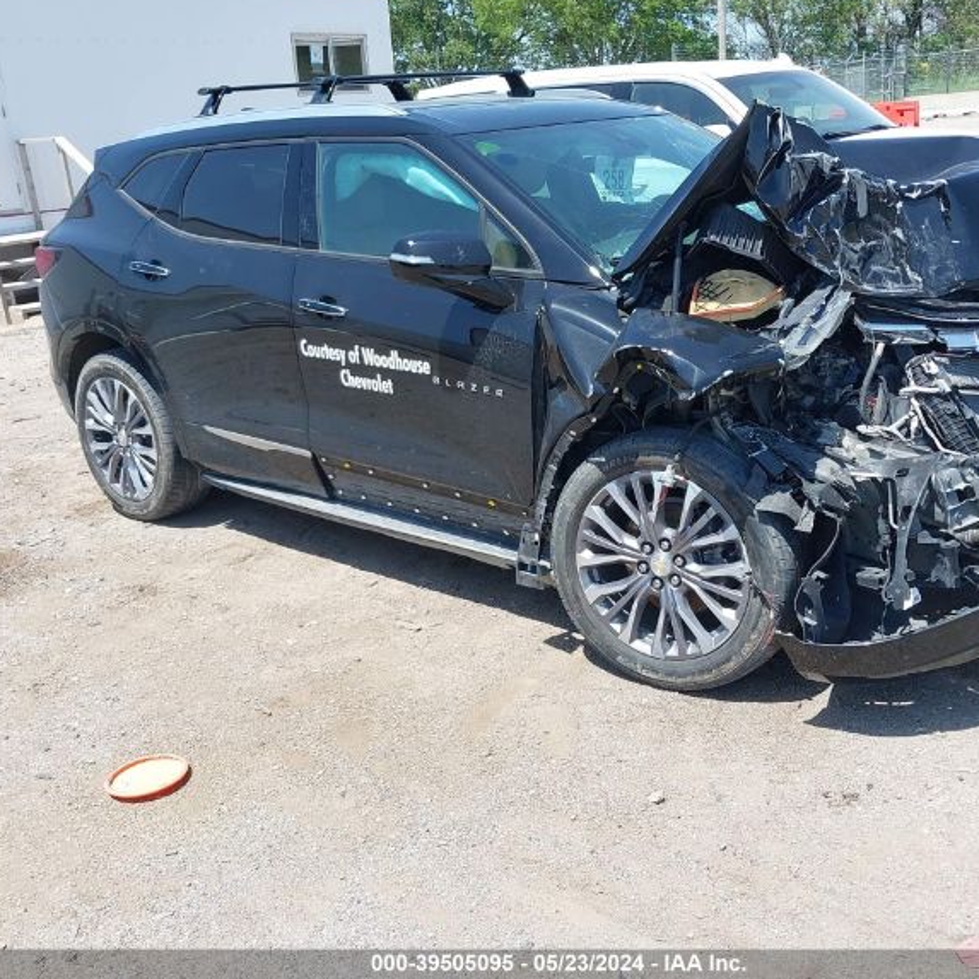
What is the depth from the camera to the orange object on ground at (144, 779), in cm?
387.9
